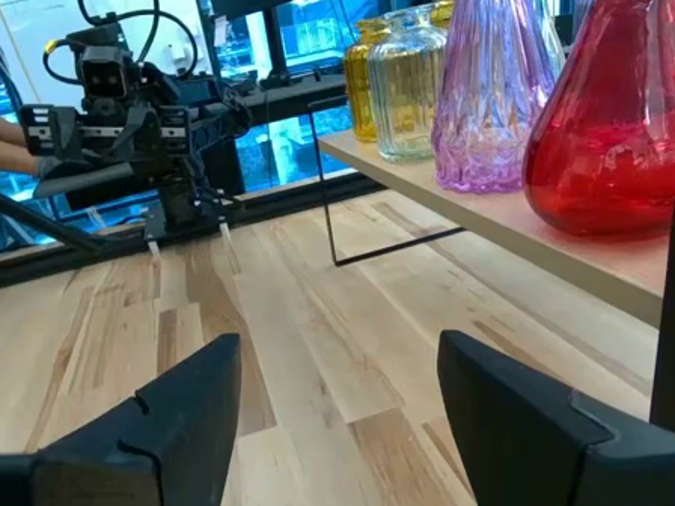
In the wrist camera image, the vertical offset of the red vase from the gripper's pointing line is 4.4cm up.
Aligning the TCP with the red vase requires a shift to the right.
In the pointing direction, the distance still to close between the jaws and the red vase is 7.9cm.
